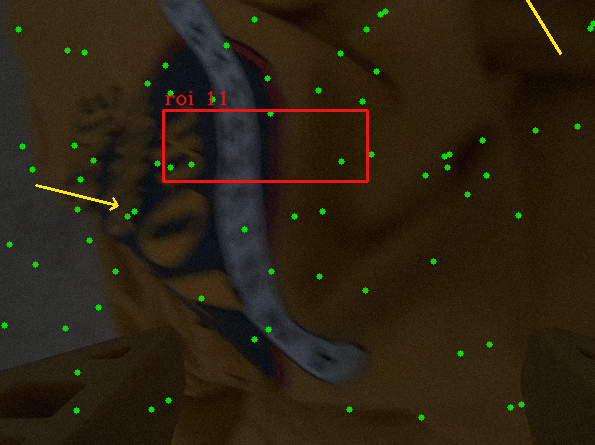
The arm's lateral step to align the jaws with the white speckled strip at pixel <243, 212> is 32 mm left.
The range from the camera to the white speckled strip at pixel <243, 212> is 148 mm.
